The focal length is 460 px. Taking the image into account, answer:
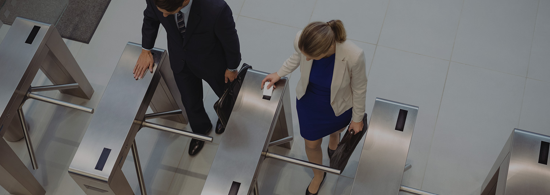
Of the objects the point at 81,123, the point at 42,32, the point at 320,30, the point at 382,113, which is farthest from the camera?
the point at 81,123

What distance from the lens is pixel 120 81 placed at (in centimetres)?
248

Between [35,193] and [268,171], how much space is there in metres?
1.49

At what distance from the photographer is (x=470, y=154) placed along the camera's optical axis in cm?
301

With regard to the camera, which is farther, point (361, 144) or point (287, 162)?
point (361, 144)

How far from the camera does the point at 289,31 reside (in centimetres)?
359

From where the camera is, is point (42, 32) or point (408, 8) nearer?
point (42, 32)

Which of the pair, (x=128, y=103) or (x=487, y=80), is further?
(x=487, y=80)

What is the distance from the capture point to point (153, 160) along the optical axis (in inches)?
121

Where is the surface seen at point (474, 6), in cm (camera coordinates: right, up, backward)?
(158, 73, -362)

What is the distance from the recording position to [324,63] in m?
2.03

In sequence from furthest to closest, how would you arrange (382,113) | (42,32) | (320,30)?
(42,32)
(382,113)
(320,30)

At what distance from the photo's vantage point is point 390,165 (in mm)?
2139

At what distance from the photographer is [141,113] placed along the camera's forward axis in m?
2.46

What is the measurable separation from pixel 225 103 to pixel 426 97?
1.56 meters

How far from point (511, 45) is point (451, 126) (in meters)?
0.88

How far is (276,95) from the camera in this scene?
2334 mm

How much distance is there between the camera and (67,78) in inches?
124

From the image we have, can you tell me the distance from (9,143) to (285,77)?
7.01ft

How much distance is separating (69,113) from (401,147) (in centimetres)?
238

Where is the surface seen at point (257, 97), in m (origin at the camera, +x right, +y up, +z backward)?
(-0.09, 0.00, -2.33)

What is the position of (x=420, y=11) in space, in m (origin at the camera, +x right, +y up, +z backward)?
(1.15, 0.69, -3.62)

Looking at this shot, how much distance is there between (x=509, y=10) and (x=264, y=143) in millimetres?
2495
